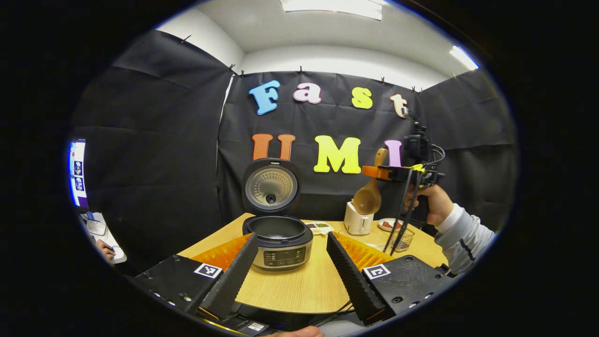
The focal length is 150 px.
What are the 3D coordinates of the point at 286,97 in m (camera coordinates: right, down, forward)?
(-0.096, -0.643, 1.020)

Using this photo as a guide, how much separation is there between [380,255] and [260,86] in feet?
4.35

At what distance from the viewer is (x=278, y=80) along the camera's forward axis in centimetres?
102.4

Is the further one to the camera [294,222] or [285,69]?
[285,69]

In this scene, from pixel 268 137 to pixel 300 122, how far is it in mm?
250

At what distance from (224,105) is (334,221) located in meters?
1.27

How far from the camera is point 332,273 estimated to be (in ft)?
1.15

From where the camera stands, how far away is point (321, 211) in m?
0.97

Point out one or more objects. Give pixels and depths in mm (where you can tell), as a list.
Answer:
- wooden spoon (369, 194)
- white toaster (358, 221): 631 mm
- dark inner pot (277, 228): 516 mm
- wire chopstick holder (403, 238)
- pale sleeve (463, 236)
- small tray (319, 228): 732 mm

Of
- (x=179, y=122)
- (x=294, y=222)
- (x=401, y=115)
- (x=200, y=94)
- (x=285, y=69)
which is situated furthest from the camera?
(x=285, y=69)

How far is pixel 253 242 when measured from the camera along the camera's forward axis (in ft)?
0.42

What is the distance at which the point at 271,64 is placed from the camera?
1.06m

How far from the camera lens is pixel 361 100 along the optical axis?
98.4cm

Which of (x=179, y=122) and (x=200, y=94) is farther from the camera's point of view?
(x=200, y=94)

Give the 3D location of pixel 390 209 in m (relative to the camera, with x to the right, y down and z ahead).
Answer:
(0.668, 0.320, 0.906)

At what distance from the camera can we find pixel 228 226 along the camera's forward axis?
0.64m

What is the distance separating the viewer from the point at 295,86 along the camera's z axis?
1021 mm

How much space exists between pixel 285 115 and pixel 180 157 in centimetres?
77.8
